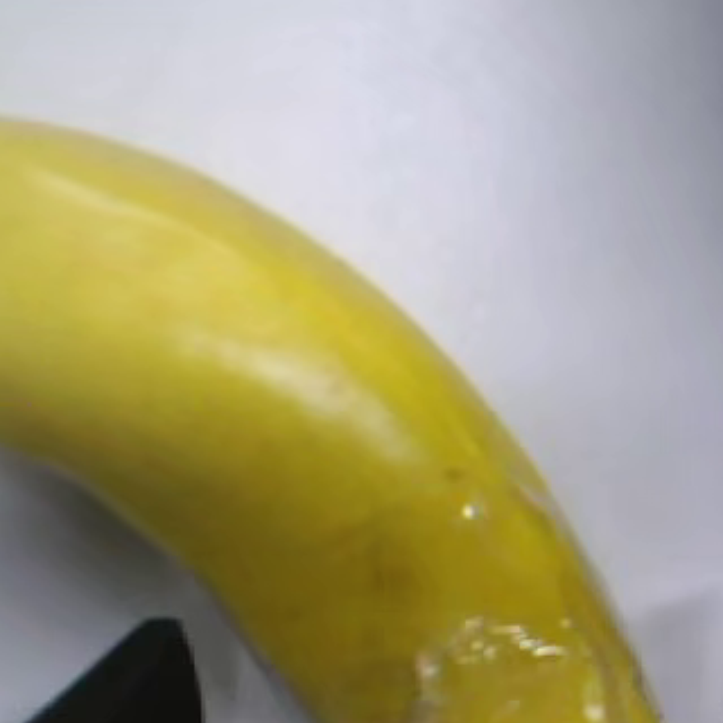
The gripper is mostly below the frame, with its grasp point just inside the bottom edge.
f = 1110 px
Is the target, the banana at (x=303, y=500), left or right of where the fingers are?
left
